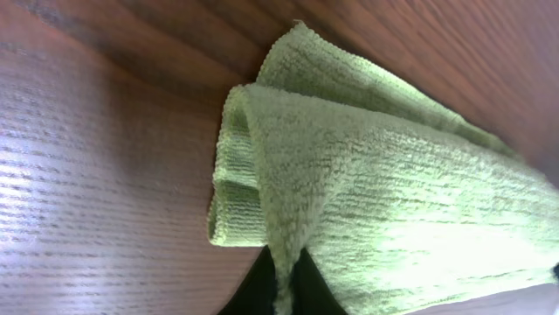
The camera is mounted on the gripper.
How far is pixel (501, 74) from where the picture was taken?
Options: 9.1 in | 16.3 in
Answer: 9.1 in
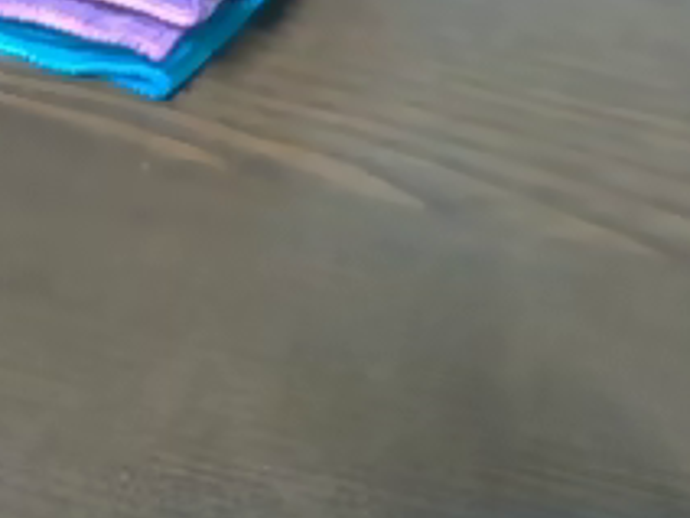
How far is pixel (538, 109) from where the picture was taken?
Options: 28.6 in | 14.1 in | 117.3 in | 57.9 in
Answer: 14.1 in
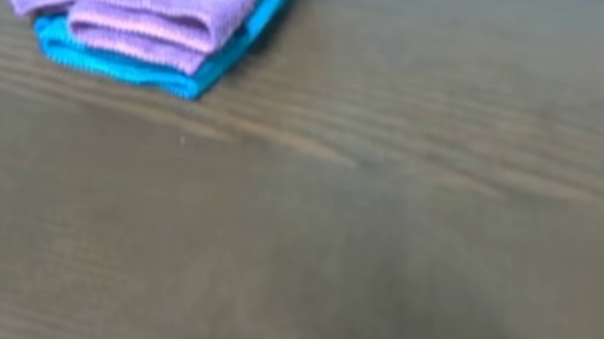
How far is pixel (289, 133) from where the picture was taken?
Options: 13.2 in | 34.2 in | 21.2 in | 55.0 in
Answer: 13.2 in
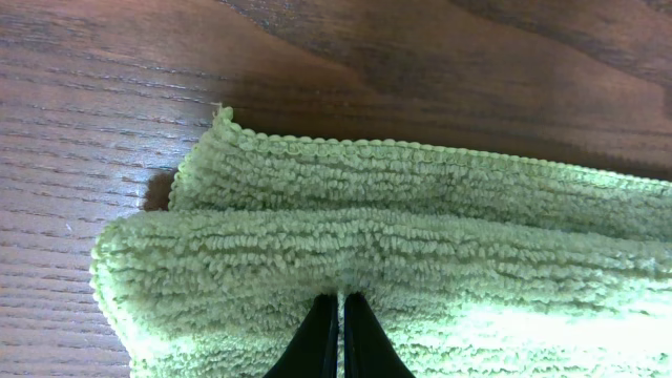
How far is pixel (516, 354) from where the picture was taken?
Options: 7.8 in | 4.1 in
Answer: 4.1 in
